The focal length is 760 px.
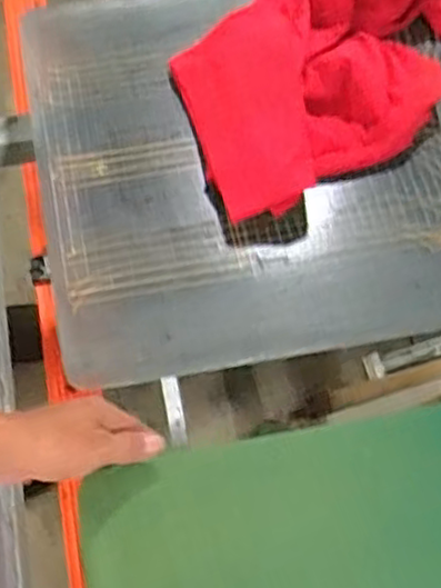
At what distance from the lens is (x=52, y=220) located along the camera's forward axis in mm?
713

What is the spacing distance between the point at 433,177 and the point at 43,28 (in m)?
0.44

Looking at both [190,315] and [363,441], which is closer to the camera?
[363,441]

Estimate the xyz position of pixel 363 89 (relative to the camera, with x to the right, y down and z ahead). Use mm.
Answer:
(137, -196, 749)

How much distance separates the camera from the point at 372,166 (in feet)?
2.42

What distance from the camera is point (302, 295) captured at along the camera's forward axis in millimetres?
681

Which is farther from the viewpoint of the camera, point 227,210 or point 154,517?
point 227,210

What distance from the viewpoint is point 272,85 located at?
2.402ft

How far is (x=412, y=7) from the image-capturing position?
0.79 metres

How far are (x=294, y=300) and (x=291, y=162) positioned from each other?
12.8cm

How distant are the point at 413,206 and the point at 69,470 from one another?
0.40m

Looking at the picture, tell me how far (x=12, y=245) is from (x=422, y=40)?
0.96 m

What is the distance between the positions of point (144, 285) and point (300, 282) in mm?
139

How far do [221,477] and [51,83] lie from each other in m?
0.44

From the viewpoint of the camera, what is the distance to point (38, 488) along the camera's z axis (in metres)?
1.32

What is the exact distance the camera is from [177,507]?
59.1 centimetres

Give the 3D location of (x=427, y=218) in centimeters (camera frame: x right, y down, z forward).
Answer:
(19.2, -7.0, 72.0)

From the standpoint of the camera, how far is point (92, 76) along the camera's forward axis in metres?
0.79

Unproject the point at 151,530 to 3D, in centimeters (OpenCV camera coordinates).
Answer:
(-5.4, 18.5, 58.1)

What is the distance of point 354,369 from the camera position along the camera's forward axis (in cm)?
140.2

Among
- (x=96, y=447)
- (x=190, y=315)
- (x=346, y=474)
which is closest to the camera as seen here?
(x=96, y=447)

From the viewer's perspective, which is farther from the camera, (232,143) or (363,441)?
(232,143)

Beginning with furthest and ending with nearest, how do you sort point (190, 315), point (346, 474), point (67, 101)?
point (67, 101), point (190, 315), point (346, 474)
